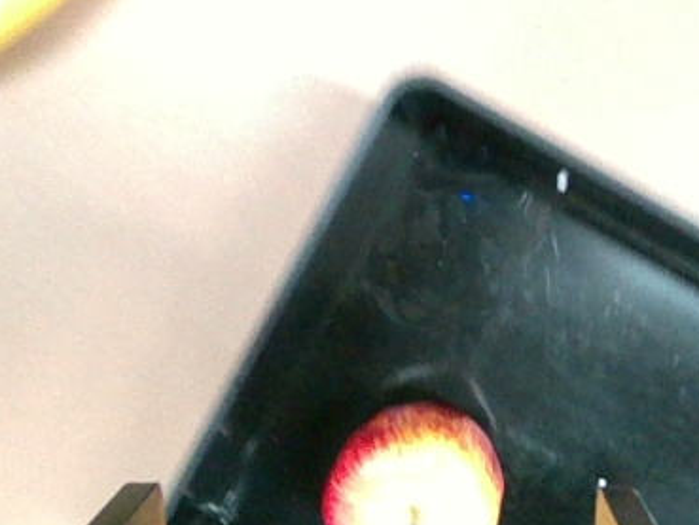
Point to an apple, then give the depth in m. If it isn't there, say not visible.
412,499, 0.278 m
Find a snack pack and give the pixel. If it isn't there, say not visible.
not visible
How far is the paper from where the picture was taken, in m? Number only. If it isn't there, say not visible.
not visible
